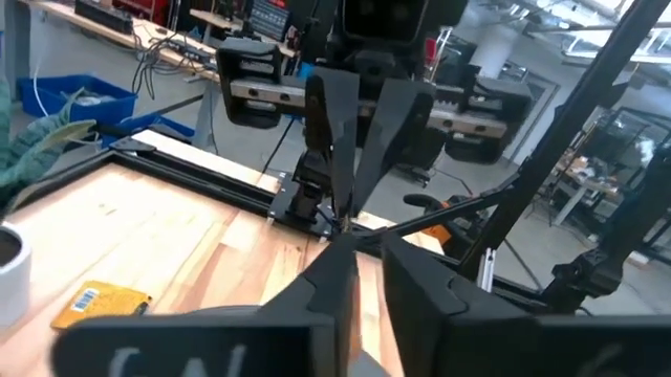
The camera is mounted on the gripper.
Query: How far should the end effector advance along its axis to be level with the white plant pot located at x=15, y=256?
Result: About 17.8 centimetres
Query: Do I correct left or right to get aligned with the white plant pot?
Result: Left
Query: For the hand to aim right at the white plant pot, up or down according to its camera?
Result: Down
